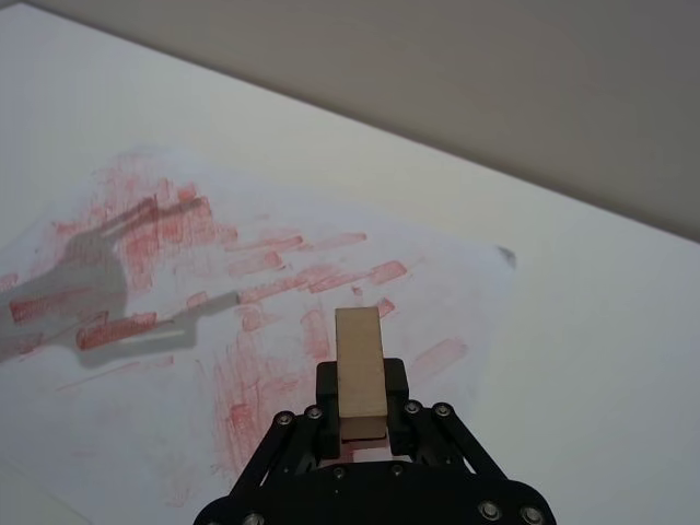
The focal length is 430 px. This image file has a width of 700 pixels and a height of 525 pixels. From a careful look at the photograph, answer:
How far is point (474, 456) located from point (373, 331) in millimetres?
57

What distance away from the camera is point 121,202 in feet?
0.924

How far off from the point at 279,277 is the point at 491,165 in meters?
0.163

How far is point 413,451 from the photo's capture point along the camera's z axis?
144 mm

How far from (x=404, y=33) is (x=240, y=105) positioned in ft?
0.472

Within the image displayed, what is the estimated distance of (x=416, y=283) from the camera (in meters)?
0.239

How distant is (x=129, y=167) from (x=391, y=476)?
279 mm

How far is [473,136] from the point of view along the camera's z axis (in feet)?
0.930

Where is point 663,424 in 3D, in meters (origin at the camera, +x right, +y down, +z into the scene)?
(0.141, 0.074, 0.192)

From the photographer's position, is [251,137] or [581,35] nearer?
[581,35]

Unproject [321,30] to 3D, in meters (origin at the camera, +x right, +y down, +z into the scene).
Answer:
(-0.021, -0.155, 0.284)

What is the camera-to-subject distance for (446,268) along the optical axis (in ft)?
0.799

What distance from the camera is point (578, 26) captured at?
202 mm

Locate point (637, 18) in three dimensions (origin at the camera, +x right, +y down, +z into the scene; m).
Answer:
(0.126, -0.108, 0.189)

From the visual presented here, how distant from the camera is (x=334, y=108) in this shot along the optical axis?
0.329m

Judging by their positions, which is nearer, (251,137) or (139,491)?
(139,491)

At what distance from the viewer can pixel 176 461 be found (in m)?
0.198

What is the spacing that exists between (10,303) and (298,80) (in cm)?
24.2

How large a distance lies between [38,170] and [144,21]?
16.5 cm

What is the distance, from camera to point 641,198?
0.258 m
